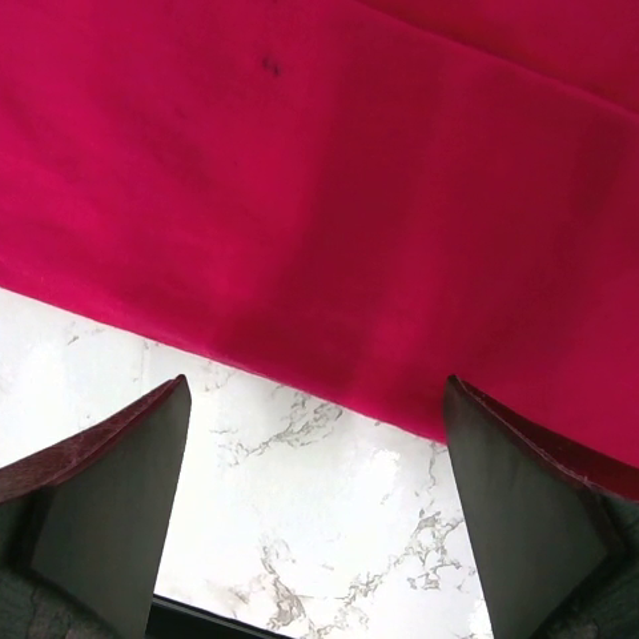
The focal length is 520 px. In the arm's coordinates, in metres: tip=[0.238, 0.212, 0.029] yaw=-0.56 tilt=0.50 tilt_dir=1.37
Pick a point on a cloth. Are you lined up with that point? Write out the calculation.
Cloth: at (357, 203)
Where the gripper would land: (324, 367)
Gap right in the image ≈ 0.009 m
Gap up in the image ≈ 0.052 m
Image right, in the arm's axes = (cos(yaw), sin(yaw)) = (cos(-0.56), sin(-0.56)) = (0.847, -0.531)
Image up, in the arm's axes = (-sin(yaw), cos(yaw)) = (0.531, 0.847)
Move = gap right · image right + gap up · image up = 0.009 · (0.847, -0.531) + 0.052 · (0.531, 0.847) = (0.035, 0.039) m
Goal = tip + move = (0.238, 0.212) + (0.035, 0.039) = (0.273, 0.251) m
Distance to move = √(0.035² + 0.039²) = 0.052 m
Lined up (within 0.02 m)? 0.052 ≥ 0.02, so no
